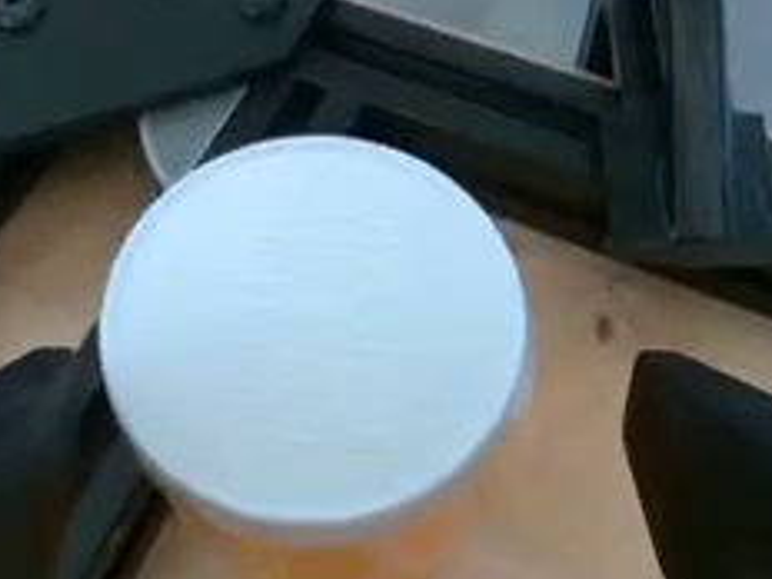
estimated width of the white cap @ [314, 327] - 45mm
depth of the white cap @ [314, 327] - 115mm
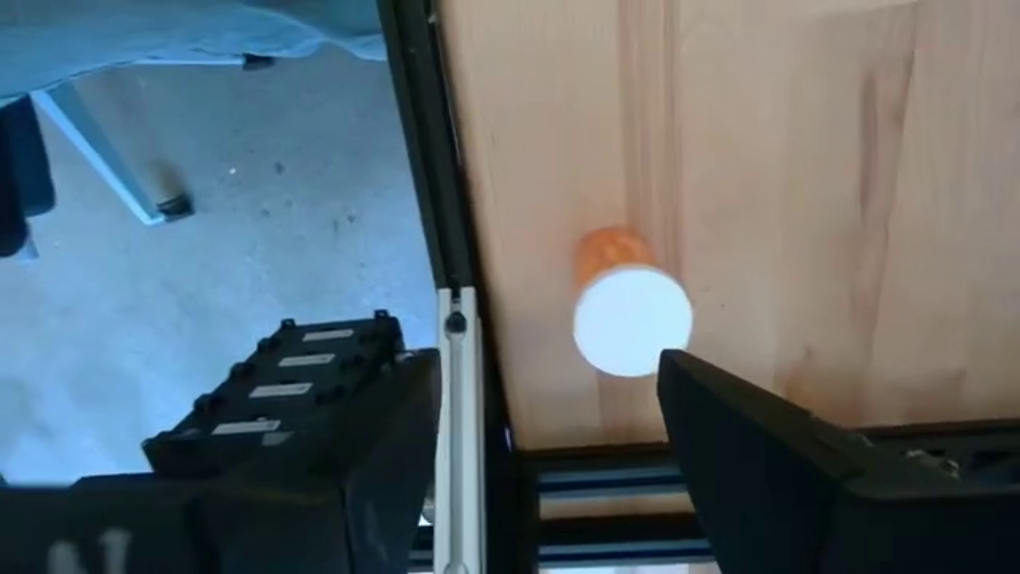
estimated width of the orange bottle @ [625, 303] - 42mm
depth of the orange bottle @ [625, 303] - 195mm
